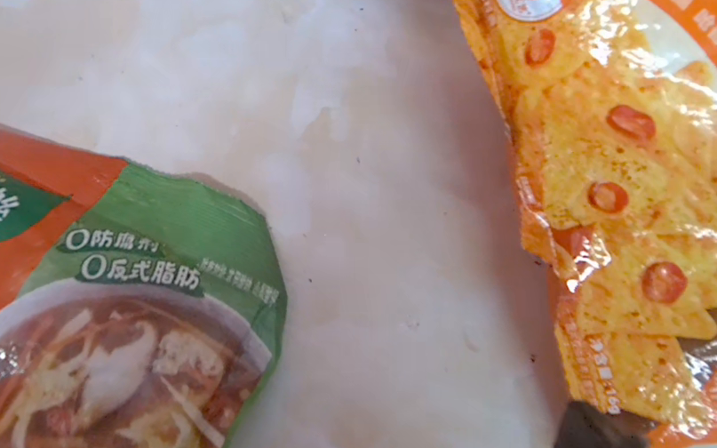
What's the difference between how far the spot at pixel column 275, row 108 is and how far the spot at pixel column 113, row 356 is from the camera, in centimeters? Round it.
5 centimeters more distance.
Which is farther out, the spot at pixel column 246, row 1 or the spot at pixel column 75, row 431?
The spot at pixel column 246, row 1 is the farther one.
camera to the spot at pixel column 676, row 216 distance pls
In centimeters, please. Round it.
Approximately 15 centimeters.
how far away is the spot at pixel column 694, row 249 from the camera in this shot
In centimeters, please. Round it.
Somewhere near 16 centimeters.
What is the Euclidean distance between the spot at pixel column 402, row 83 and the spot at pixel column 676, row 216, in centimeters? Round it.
Around 8 centimeters.
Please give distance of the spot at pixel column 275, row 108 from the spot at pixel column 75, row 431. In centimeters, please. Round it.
Close to 10 centimeters.
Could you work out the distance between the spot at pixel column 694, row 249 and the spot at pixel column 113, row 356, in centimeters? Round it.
Approximately 14 centimeters.
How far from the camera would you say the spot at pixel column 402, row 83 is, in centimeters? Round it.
Approximately 20 centimeters.
